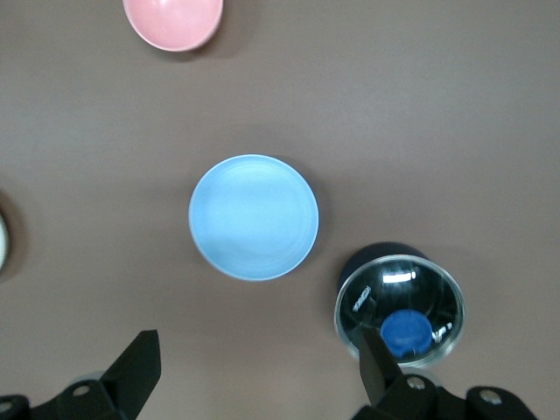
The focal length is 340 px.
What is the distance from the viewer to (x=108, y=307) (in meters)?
0.607

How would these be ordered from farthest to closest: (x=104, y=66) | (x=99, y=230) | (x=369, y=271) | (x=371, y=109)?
(x=99, y=230)
(x=104, y=66)
(x=371, y=109)
(x=369, y=271)

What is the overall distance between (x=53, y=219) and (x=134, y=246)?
0.153 metres

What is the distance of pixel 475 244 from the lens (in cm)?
51.2

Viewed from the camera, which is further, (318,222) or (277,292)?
(277,292)

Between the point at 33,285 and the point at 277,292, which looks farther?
the point at 33,285

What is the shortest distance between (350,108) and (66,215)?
508mm

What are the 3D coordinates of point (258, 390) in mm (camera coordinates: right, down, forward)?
(-43, 322, 605)

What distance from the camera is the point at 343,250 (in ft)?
1.771

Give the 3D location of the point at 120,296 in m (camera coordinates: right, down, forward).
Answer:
(-0.289, 0.151, 0.601)

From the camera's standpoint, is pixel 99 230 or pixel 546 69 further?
pixel 99 230

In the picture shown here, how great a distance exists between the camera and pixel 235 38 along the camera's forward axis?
49.8cm

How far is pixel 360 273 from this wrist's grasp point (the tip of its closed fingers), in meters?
0.320

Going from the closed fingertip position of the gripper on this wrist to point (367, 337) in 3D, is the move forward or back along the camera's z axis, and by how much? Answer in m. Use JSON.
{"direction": "back", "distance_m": 0.027}

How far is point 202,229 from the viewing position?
1.783ft

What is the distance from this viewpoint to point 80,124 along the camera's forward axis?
1.808 feet

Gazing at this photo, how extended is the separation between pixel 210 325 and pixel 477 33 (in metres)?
0.607

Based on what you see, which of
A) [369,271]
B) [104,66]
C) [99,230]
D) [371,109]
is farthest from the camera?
[99,230]

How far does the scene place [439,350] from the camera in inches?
18.31

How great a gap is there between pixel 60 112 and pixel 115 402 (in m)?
0.583

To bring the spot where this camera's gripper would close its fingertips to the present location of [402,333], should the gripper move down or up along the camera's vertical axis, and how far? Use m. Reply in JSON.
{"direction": "down", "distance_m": 0.093}

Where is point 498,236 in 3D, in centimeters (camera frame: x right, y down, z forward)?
(32.6, 3.8, 50.6)

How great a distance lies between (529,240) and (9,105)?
855 mm

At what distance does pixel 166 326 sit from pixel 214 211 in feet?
0.774

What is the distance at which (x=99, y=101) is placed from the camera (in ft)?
1.773

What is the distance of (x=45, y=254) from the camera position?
1.978 feet

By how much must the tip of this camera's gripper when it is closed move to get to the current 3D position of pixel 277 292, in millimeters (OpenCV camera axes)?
(3, 76, 403)
